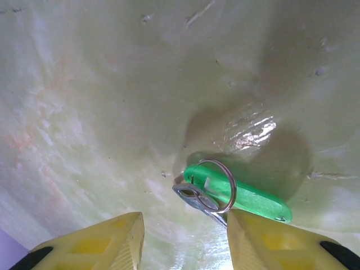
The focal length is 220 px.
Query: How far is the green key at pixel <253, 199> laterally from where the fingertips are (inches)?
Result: right by 1.1
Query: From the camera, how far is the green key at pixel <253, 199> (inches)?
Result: 3.6
